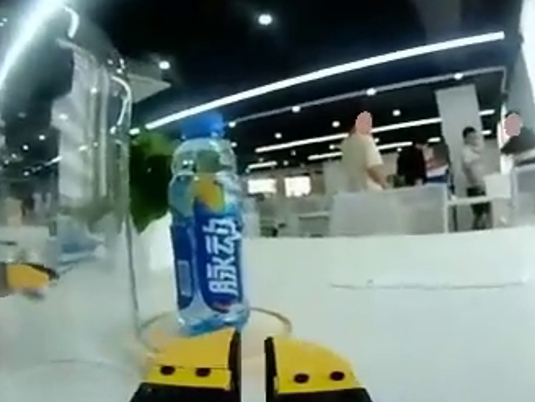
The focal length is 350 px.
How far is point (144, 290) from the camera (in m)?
0.526
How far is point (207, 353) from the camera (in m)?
0.083
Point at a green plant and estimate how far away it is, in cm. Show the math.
Pixel: (150, 147)
Edge pixels: (142, 229), (154, 132)
Apparent span = sqrt((154 - 142)**2 + (229 - 132)**2) = 98 px
Actual span ~ 20.1 cm
Depth = focal length * actual span / apparent span = 350 * 20.1 / 98 = 71.8 cm
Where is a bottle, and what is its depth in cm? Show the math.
Pixel: (204, 196)
Edge pixels: (172, 226), (242, 220)
Apparent span = sqrt((242 - 172)**2 + (226 - 220)**2) = 70 px
Actual span ~ 6.3 cm
Depth = focal length * actual span / apparent span = 350 * 6.3 / 70 = 31.5 cm
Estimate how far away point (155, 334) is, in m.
0.287
